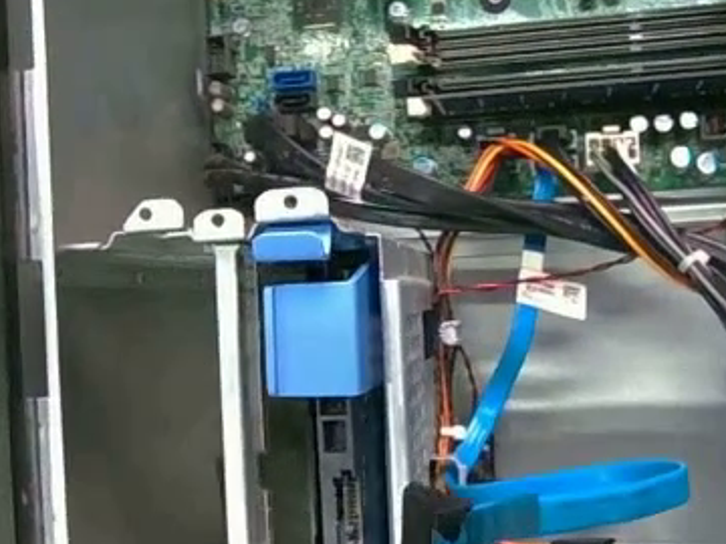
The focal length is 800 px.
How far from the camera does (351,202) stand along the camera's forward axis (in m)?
0.268

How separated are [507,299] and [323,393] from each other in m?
0.162

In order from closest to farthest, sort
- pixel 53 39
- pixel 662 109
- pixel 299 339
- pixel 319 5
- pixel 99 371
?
pixel 299 339
pixel 53 39
pixel 99 371
pixel 662 109
pixel 319 5

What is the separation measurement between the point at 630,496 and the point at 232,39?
0.251 meters

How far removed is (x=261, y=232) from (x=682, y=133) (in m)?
0.186

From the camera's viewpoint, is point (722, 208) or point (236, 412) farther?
point (722, 208)

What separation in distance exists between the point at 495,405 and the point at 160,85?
0.161 m

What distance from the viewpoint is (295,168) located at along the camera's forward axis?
272 millimetres

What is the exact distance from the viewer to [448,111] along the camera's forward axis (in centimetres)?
30.9

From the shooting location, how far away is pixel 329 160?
0.259 m

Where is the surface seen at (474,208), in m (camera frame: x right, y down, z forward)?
(0.036, -0.020, 0.254)

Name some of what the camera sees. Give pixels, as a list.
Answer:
- blue data cable [559, 500]

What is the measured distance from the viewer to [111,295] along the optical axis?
0.841 feet

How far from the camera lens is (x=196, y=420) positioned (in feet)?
1.038

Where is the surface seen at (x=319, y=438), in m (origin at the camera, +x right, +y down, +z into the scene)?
(-0.010, 0.039, 0.188)

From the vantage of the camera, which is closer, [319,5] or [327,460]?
[327,460]

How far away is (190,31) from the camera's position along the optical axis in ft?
1.045

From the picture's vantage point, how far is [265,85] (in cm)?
33.7
